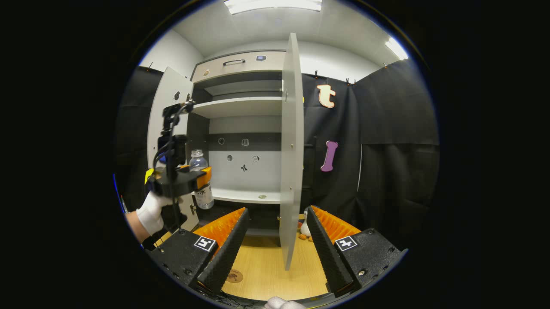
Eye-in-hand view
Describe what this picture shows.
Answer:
A fisheye view past two orange-lined gripper jaws shows an open cabinet with shelves, a gloved hand and a second black and orange gripper at the left by a clear bottle, and dark curtains with a letter t and a purple letter hanging on the right.
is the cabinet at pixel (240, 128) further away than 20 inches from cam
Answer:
yes
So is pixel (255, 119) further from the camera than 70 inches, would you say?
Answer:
no
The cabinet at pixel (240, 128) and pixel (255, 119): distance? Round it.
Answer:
About 4 inches, straight-line.
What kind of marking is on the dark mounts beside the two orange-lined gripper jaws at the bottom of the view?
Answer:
Black-and-white square tags
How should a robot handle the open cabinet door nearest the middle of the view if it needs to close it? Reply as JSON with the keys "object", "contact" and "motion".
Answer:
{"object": "open cabinet door", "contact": "push gently on the door near its free edge, away from the hinges", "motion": "swing it slowly along its hinge arc, keeping the gripper and any hands clear of the gap"}
